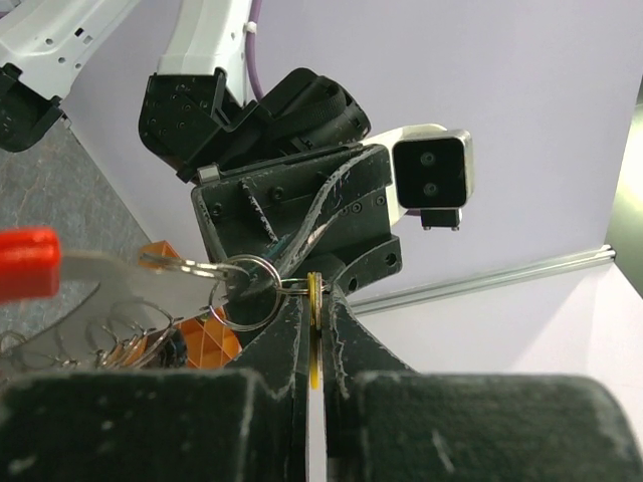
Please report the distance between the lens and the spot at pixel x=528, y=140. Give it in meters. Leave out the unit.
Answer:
0.80
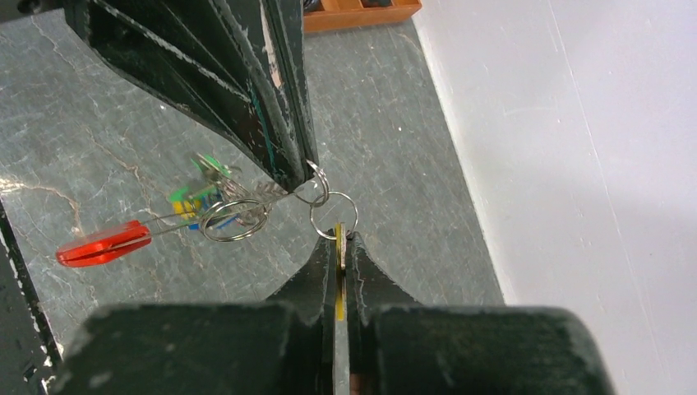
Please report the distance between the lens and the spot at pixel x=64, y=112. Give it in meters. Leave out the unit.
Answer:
0.36
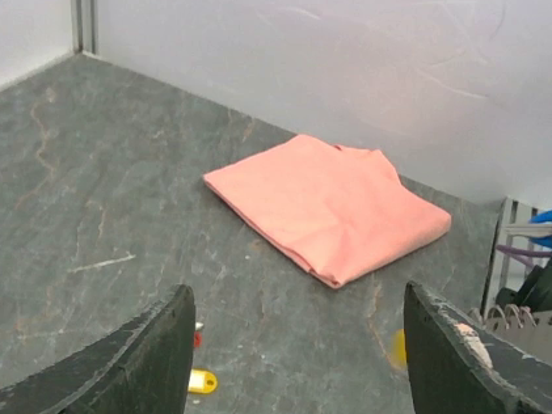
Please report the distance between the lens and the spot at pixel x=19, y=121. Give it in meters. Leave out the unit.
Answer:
0.76
